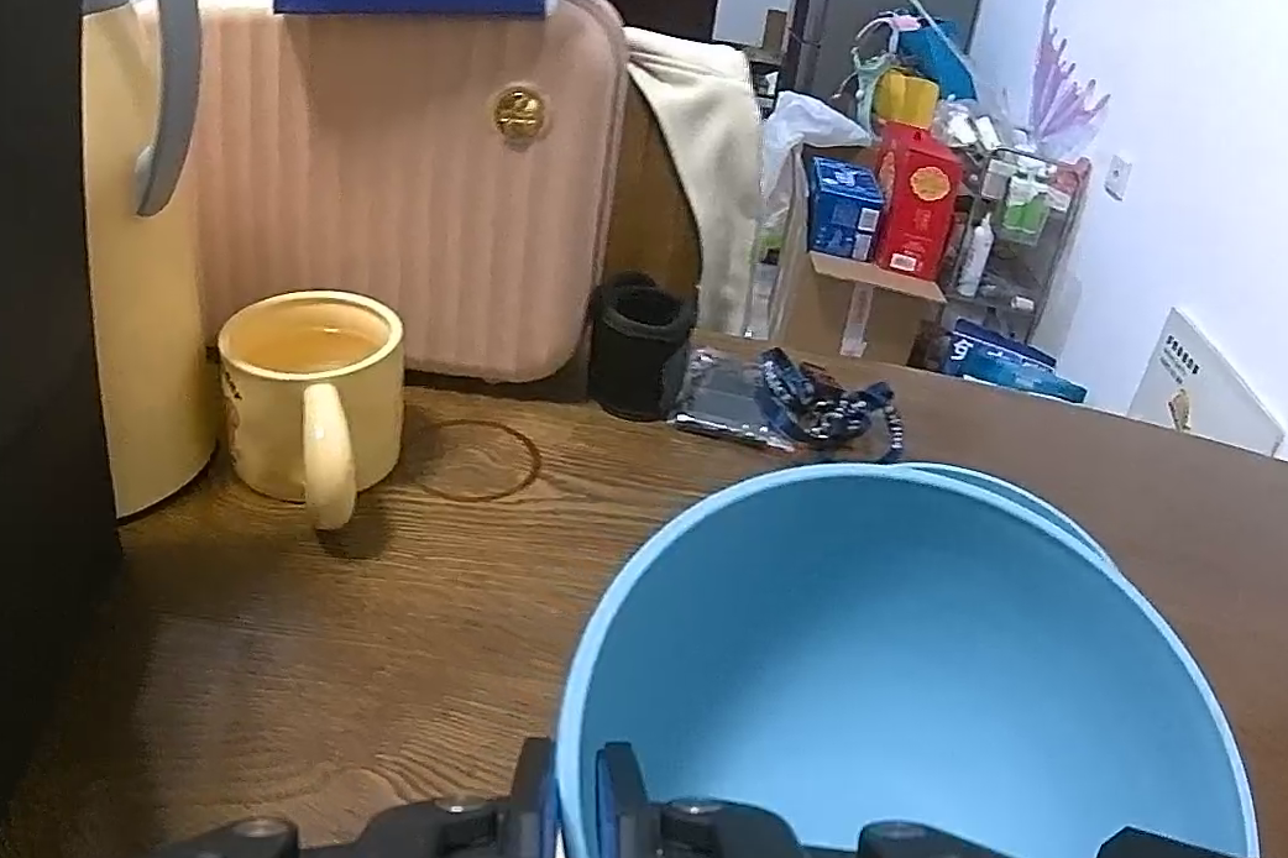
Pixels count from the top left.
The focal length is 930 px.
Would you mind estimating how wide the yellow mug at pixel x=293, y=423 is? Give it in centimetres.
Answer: 9.0
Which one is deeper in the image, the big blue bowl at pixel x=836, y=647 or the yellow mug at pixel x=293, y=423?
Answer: yellow mug
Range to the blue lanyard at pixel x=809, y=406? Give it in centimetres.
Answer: 57.4
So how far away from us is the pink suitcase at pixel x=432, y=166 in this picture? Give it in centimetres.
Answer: 47.0
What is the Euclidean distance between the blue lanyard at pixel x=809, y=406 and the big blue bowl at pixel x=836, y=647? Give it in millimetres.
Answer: 387
